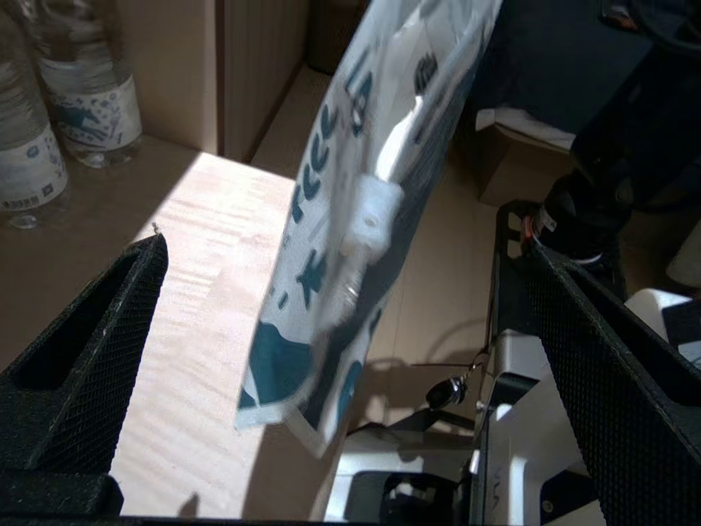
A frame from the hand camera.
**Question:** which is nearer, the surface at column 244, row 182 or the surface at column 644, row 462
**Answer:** The surface at column 644, row 462 is closer.

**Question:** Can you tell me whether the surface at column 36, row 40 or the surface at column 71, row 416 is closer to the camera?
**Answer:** The surface at column 71, row 416 is closer to the camera.

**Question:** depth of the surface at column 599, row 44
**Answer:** Maybe 53.8 in.

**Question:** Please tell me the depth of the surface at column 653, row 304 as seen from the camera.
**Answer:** Its depth is about 10.6 in.

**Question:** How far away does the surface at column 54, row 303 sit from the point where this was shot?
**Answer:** 12.9 in, roughly.

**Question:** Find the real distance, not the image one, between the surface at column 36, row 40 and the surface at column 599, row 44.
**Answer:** roughly 57.0 in

